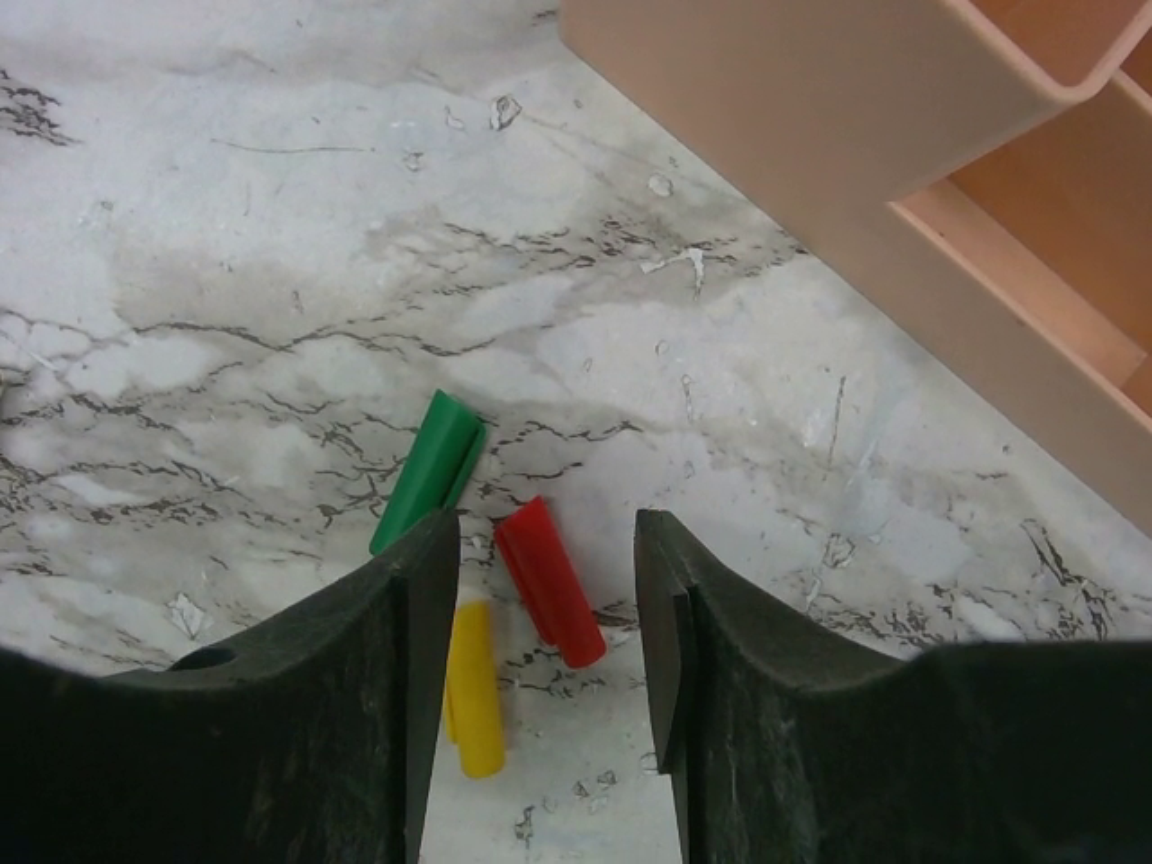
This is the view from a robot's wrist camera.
Whats the length of the red cap at [530, 544]
Give it in inches. Reply in plain English. Judging from the image, the red cap at [530, 544] is about 1.6 in long.
Work out whether the peach desk organiser at [954, 148] or the red cap at [530, 544] is the more distant one. Reply in plain English. Given the peach desk organiser at [954, 148] and the red cap at [530, 544], the farther one from the lens is the red cap.
Now find how far the peach desk organiser at [954, 148] is from the yellow cap at [474, 724]. Give it in inches. Reply in plain English. Going straight from the yellow cap at [474, 724] to the peach desk organiser at [954, 148] covers 6.0 in.
depth of the yellow cap at [474, 724]
Give it in inches. Reply in plain English. The distance between the camera and the yellow cap at [474, 724] comes out to 6.6 in.
